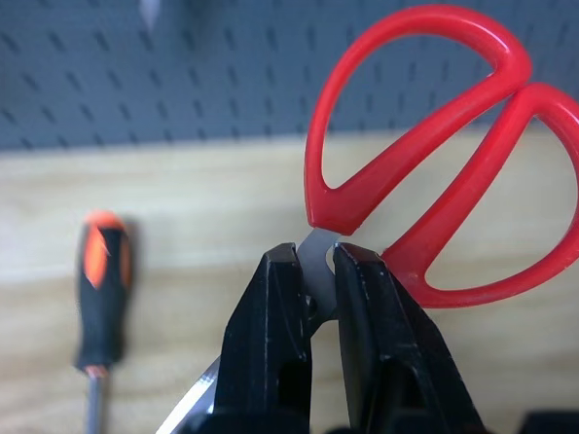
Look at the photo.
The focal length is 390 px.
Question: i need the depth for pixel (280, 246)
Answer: From where the picture was taken, pixel (280, 246) is about 10.0 centimeters away.

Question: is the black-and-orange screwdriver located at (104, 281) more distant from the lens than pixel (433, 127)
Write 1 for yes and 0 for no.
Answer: 1

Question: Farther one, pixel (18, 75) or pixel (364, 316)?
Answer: Checking pixel (18, 75) against pixel (364, 316), the farther from the camera turns out to be pixel (18, 75).

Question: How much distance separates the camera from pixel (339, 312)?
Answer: From the lens, pixel (339, 312) is about 9.0 centimeters away.

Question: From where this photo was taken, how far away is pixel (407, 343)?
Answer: The range from the camera to pixel (407, 343) is 6.8 centimeters.

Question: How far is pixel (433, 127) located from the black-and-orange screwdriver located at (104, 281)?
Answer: The estimated distance from the black-and-orange screwdriver located at (104, 281) to pixel (433, 127) is 18.5 centimeters.

